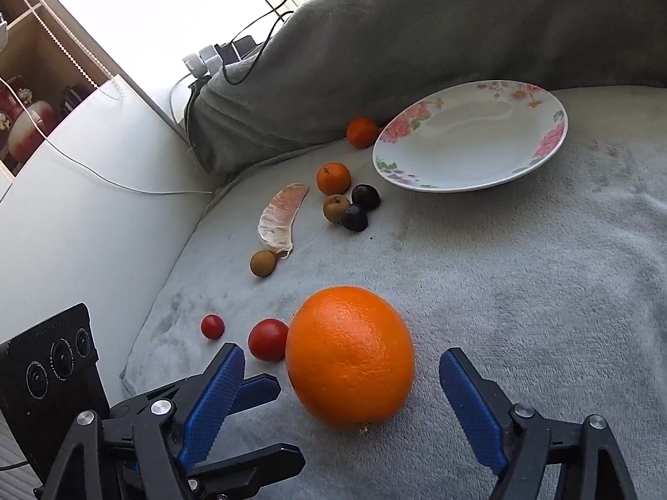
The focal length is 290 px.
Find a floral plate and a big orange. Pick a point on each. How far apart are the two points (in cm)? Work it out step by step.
Floral plate: pixel (470, 137), depth: about 22.9 cm
Big orange: pixel (350, 356), depth: about 11.6 cm
Difference in the image plane: about 19.9 cm
Depth difference = 22.9 - 11.6 = 11.3 cm
Distance = sqrt(difference in the image plane^2 + depth difference^2) = sqrt(19.9^2 + 11.3^2) = 22.9 cm
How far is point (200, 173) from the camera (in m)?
0.552
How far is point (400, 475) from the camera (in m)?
0.116
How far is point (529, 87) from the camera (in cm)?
18.3
